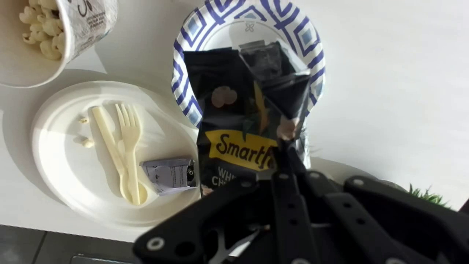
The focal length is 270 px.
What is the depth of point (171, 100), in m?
0.308
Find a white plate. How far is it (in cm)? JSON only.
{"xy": [77, 169], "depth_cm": 36.2}
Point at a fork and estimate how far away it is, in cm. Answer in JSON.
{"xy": [130, 127], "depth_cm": 32.0}
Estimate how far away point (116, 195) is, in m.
0.380
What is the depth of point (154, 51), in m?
0.283
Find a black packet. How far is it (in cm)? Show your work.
Pixel: (238, 120)
Edge pixels: (200, 122), (306, 108)
Size in pixels = sqrt((306 - 200)**2 + (122 - 108)**2) = 107 px
Physical size ~ 6.4 cm
Depth = focal length * physical size / size in pixels = 270 * 6.4 / 107 = 16.1 cm
